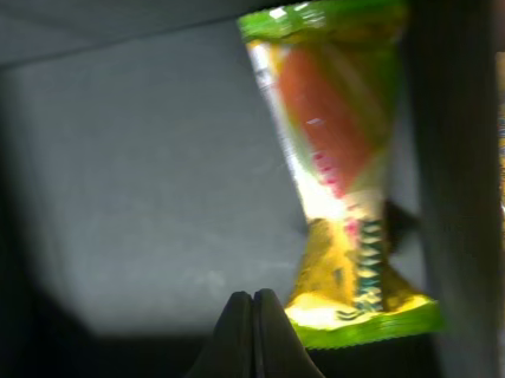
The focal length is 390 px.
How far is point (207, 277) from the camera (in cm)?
18.2
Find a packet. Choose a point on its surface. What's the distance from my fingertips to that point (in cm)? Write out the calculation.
Where the fingertips would meet: at (246, 319), depth ≈ 9.5 cm
Packet: at (319, 43), depth ≈ 13.0 cm
Ahead = object depth - fingertip depth = 13.0 - 9.5 = 3.5 cm
Right of the fingertips ≈ 2.5 cm
Down from the fingertips ≈ -8.1 cm
Straight-line distance = √(ahead² + right² + down²) = √(3.5² + 2.5² + (-8.1)²) = 9.2 cm
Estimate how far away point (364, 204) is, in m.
0.127
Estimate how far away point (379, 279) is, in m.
0.127
